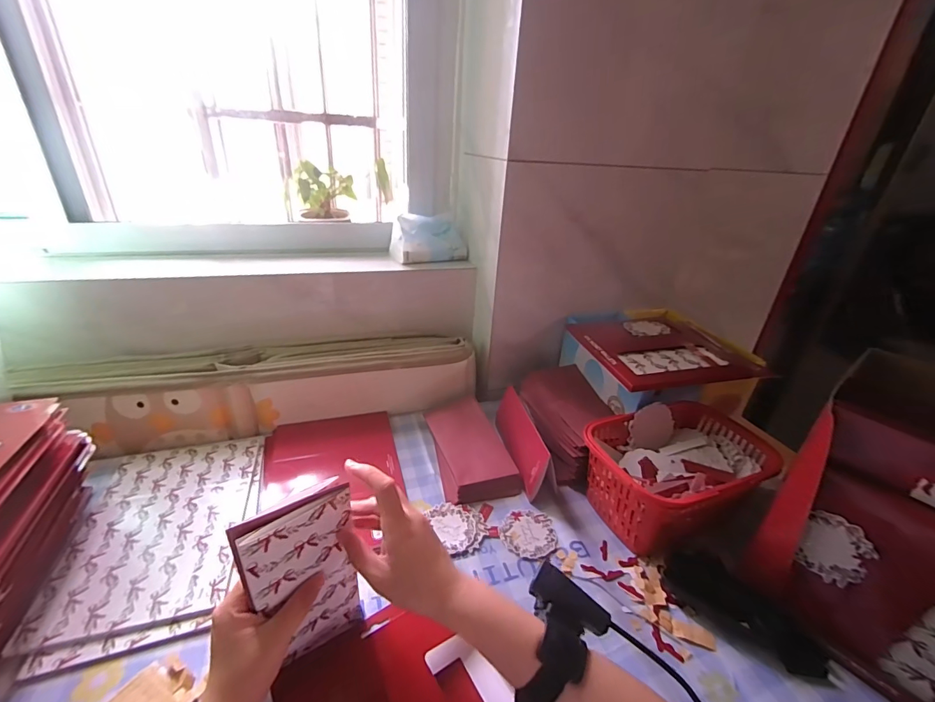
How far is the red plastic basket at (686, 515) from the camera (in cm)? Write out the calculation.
Endpoints: (587, 471), (782, 471)
Physical size ≈ 25.8 cm
Size in the image = 782 − 587 = 195 px
Focal length ≈ 410 px
Depth = focal length × physical size / size in the image = 410 × 25.8 / 195 = 54.2 cm
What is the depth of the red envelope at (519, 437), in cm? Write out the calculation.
Endpoints: (509, 386), (531, 502)
Physical size ≈ 17.6 cm
Size in the image = √((531 − 509)² + (502 − 386)²) = 118 px
Depth = focal length × physical size / size in the image = 410 × 17.6 / 118 = 61.2 cm
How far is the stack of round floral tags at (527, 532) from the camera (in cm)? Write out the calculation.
Endpoints: (499, 535), (557, 535)
Physical size ≈ 7.3 cm
Size in the image = 557 − 499 = 58 px
Depth = focal length × physical size / size in the image = 410 × 7.3 / 58 = 51.6 cm
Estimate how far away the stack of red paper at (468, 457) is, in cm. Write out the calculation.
Endpoints: (461, 398), (487, 500)
Physical size ≈ 16.2 cm
Size in the image = √((487 − 461)² + (500 − 398)²) = 105 px
Depth = focal length × physical size / size in the image = 410 × 16.2 / 105 = 63.3 cm
